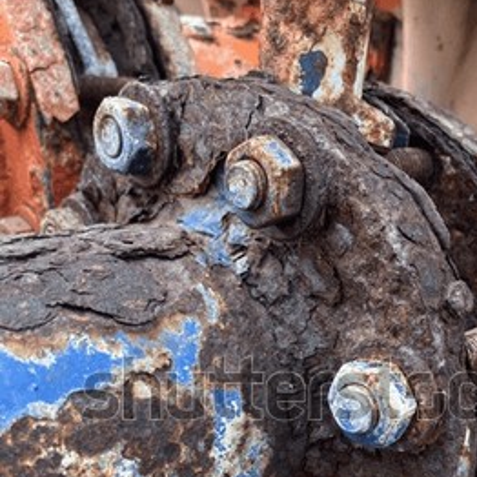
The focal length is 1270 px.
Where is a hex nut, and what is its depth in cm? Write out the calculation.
Pixel: (275, 181)
Endpoints: (261, 135), (277, 223)
Size in the image = √((277 - 261)² + (223 - 135)²) = 89 px
Physical size ≈ 3.1 cm
Distance = focal length · physical size / size in the image = 1270 · 3.1 / 89 = 44.2 cm
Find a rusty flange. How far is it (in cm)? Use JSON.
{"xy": [319, 330], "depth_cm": 46.7}
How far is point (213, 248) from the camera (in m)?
0.466
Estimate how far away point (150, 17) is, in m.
0.660
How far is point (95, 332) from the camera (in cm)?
41.2
